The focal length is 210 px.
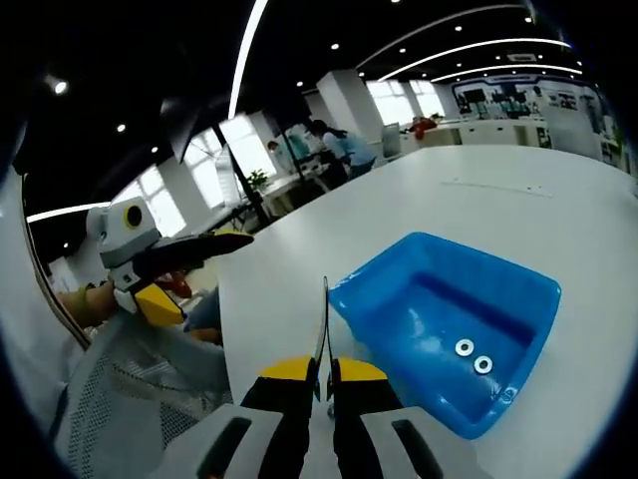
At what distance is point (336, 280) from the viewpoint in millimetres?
289

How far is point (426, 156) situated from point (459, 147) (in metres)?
0.193

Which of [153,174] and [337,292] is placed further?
[153,174]

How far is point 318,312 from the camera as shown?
0.814ft

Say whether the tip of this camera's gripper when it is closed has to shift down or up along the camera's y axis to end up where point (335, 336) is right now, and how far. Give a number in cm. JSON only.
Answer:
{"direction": "down", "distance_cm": 2.2}

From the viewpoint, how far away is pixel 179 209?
134.22 inches

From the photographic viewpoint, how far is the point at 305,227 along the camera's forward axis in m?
0.540

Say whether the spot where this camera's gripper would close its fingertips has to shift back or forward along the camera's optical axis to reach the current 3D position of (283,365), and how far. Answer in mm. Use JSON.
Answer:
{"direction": "back", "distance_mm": 39}

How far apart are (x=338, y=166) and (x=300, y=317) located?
7.646 feet

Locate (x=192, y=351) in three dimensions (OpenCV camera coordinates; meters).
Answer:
(-0.165, 0.123, 0.213)

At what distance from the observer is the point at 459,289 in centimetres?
17.1

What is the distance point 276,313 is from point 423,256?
20.1cm

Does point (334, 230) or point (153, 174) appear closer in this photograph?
point (334, 230)

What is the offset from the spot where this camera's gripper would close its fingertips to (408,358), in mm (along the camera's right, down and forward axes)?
(67, 23, 22)

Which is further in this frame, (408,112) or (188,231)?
(408,112)

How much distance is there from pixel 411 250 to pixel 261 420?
0.672ft

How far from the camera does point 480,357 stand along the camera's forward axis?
0.112 metres

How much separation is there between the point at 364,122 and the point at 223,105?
266.0 centimetres

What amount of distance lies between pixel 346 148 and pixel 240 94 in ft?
8.976

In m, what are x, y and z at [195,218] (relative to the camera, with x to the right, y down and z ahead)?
(-2.487, -0.739, 3.598)

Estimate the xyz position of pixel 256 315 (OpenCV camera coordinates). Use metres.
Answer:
(-0.096, 0.089, 0.293)

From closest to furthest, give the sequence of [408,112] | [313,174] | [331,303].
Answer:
[331,303]
[313,174]
[408,112]

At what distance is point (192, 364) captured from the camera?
0.656 feet

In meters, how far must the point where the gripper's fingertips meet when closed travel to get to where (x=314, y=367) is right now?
0.037

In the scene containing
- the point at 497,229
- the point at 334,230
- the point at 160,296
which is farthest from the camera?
the point at 334,230

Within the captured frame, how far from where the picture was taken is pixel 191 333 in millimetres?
697

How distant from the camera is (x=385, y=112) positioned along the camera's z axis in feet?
13.421
